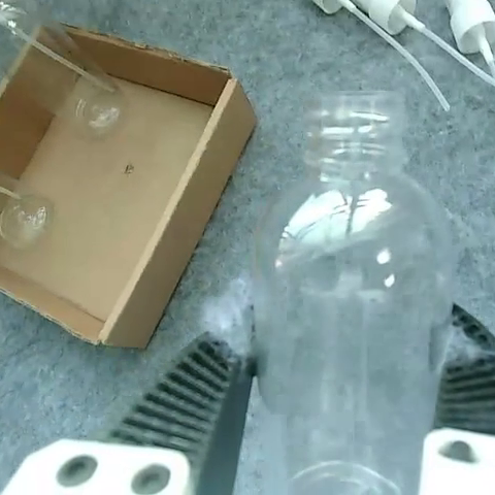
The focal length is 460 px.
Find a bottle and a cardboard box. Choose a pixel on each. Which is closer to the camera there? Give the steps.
Bottle: pixel (24, 45), depth ≈ 24.3 cm
Cardboard box: pixel (134, 193), depth ≈ 29.1 cm
Compare the depths: 24.3 < 29.1
Answer: bottle
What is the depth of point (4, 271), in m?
0.286
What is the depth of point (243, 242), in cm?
26.6
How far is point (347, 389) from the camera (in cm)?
9.5
